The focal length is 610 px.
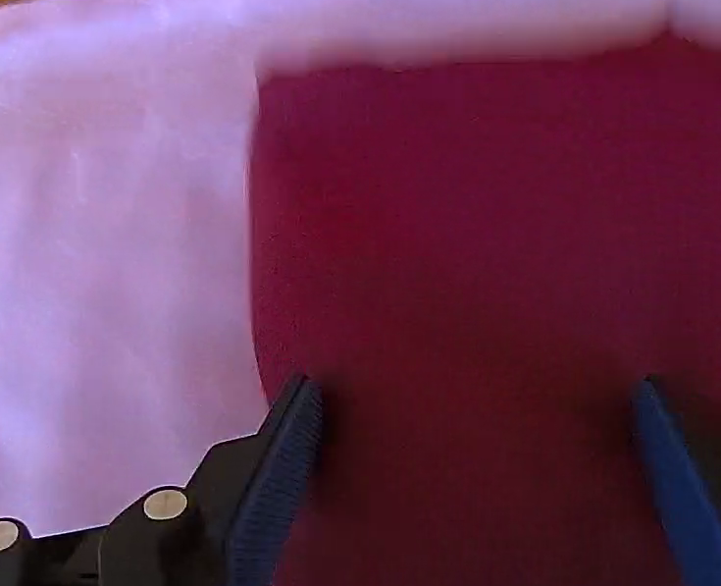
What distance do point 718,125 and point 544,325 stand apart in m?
0.082

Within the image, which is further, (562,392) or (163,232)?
(163,232)

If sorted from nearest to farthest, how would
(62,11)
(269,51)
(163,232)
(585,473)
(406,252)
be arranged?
1. (585,473)
2. (406,252)
3. (163,232)
4. (269,51)
5. (62,11)

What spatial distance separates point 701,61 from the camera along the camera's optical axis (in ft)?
0.520

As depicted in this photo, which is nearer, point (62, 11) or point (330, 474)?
point (330, 474)

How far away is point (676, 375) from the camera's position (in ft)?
0.387

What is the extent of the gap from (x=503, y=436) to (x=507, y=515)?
0.017 meters

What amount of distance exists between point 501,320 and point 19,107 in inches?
10.40

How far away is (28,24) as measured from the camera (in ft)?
1.059

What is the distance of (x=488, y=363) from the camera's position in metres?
0.128

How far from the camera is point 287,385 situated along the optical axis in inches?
4.65

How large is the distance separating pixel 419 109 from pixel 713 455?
0.409 feet

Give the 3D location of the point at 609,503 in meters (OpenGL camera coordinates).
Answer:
(0.047, -0.043, -0.108)

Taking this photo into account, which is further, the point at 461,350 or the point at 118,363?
the point at 118,363

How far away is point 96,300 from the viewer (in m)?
0.181

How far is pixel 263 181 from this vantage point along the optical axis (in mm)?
172

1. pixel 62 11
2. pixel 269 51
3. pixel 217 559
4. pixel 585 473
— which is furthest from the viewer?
pixel 62 11

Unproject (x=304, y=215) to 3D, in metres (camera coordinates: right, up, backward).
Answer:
(-0.015, 0.020, -0.159)

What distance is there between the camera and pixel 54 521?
14.3cm

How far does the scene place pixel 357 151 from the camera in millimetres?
166

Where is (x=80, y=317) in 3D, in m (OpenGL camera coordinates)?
(-0.090, -0.010, -0.178)

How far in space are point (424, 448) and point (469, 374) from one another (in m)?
0.019

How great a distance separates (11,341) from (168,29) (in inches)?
6.96
